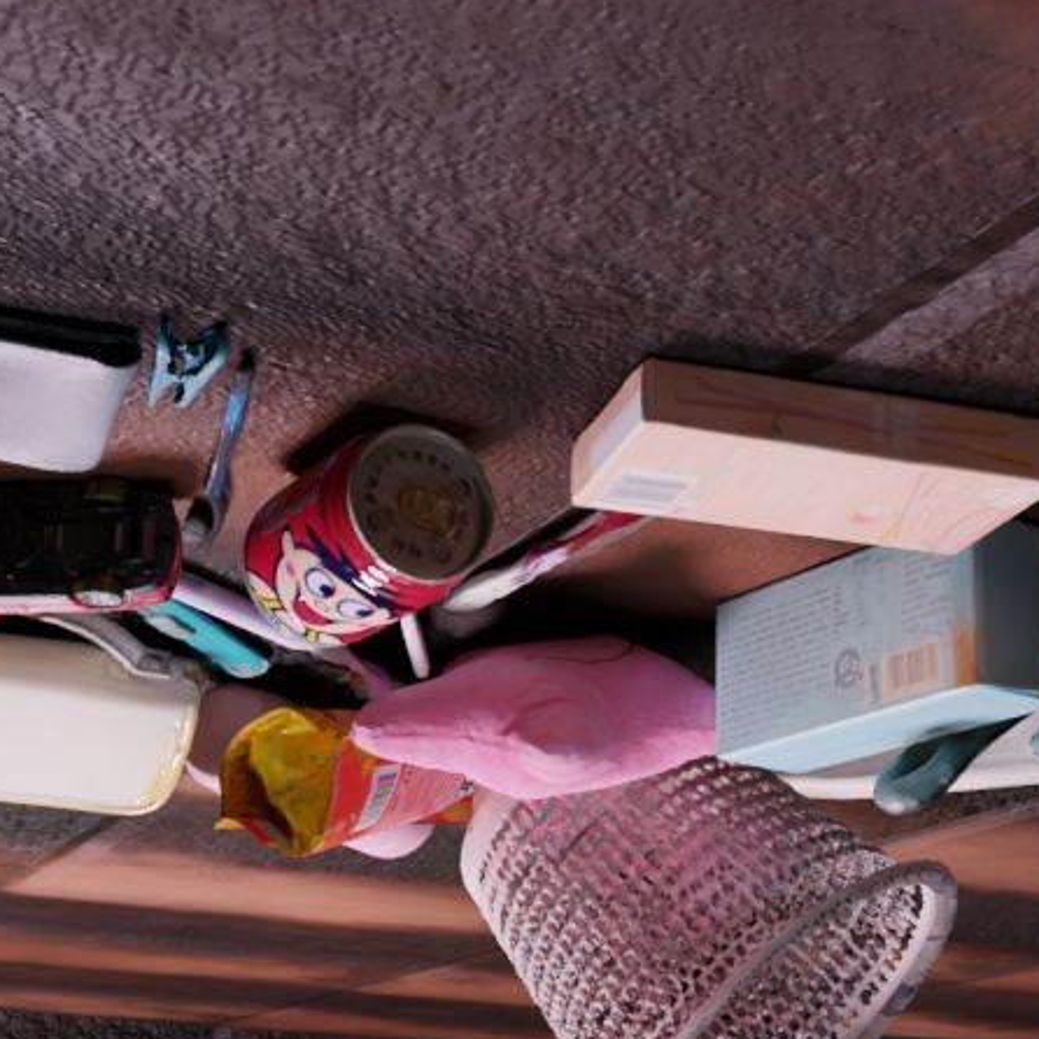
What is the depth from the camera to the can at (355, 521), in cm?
80.2
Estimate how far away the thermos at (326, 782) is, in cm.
120.1
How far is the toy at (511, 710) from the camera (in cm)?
101.5
